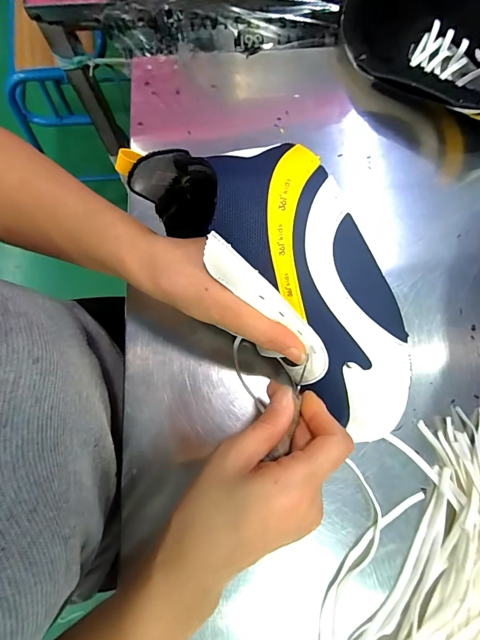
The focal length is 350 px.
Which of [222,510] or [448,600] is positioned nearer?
[222,510]

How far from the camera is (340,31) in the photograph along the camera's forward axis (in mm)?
422

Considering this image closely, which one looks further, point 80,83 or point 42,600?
point 80,83

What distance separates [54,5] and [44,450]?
0.521 meters

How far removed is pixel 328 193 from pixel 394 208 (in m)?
0.205

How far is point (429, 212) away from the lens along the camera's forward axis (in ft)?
1.259

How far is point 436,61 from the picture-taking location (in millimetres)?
406

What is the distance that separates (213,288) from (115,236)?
79 mm

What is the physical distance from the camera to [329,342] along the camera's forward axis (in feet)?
0.766

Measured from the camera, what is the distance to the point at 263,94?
424 mm

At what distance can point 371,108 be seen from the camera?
0.429 m

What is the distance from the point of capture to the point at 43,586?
0.171 m

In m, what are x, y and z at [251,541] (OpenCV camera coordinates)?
(0.006, 0.117, 0.182)

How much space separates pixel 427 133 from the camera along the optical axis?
0.412 m

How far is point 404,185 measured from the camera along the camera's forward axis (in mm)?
388

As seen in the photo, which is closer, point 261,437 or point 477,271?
point 261,437

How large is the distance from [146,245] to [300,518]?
18.7 centimetres

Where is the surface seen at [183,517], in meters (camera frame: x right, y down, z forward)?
(-0.031, 0.109, 0.190)

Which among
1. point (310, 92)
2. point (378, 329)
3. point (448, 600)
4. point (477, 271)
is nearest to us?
point (378, 329)

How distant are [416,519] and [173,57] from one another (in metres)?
0.554

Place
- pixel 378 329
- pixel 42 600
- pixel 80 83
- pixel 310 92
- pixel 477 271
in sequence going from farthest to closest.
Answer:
pixel 80 83 → pixel 310 92 → pixel 477 271 → pixel 378 329 → pixel 42 600

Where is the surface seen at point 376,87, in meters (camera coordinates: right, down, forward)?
(0.160, -0.272, 0.427)

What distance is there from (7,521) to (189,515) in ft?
0.290
